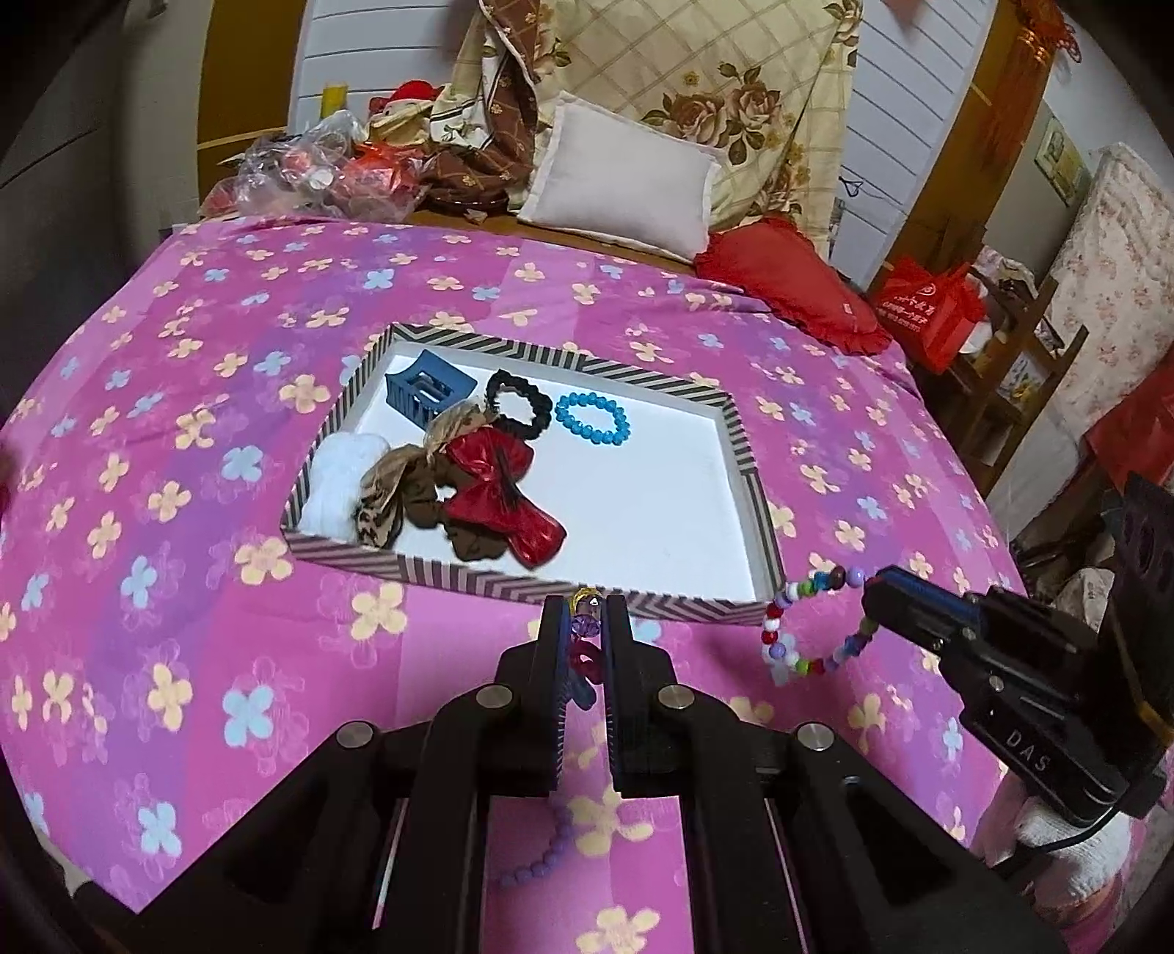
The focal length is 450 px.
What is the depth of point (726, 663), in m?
0.28
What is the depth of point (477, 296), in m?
0.49
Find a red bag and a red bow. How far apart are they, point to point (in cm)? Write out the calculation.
Red bag: pixel (927, 312), depth ≈ 94.4 cm
Red bow: pixel (491, 455), depth ≈ 30.2 cm
Gap across the image ≈ 114.4 cm
Depth gap = 94.4 − 30.2 = 64.2 cm
Distance = √(gap across the image² + depth gap²) = √(114.4² + 64.2²) = 131.2 cm
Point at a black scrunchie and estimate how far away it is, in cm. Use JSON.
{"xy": [503, 382], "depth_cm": 37.5}
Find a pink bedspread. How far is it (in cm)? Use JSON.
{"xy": [226, 647], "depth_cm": 19.6}
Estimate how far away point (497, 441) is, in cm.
31.4
